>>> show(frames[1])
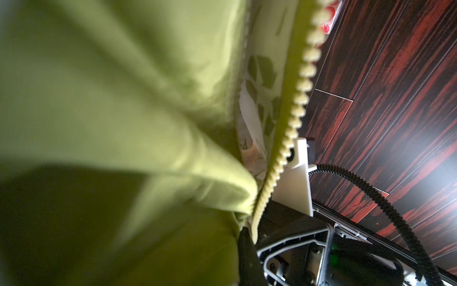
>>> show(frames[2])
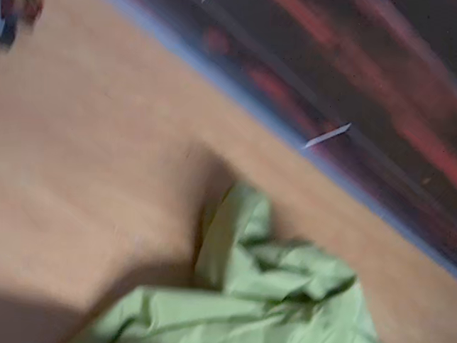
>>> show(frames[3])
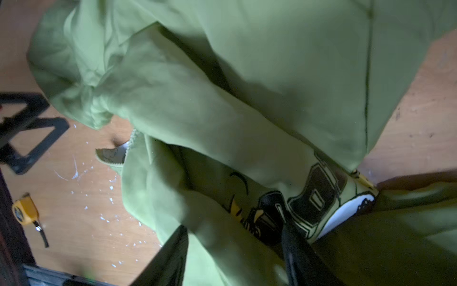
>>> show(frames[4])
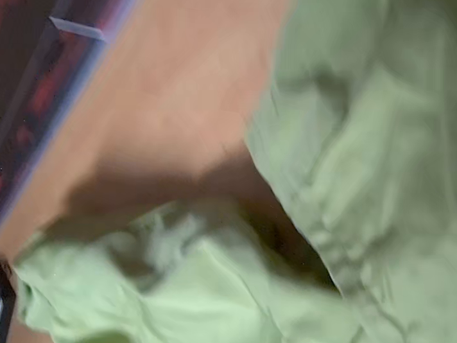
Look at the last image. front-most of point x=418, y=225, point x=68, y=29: point x=418, y=225
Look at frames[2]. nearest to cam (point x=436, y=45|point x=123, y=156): point x=123, y=156
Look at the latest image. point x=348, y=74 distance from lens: 9.0 inches
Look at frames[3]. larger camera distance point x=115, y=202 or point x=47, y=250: point x=47, y=250
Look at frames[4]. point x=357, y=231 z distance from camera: 7.7 inches
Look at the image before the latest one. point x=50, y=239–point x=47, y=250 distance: 2.1 inches
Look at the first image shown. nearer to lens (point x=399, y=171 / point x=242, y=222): point x=242, y=222
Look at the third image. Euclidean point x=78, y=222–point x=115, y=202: 5.9 inches
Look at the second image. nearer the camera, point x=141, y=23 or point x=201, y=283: point x=201, y=283
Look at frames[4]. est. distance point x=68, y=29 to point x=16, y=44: 2.1 inches
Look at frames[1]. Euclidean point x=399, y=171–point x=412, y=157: 2.0 inches
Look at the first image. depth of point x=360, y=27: 15.4 inches
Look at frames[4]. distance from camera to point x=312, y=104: 9.6 inches
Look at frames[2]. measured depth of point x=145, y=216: 16.7 inches
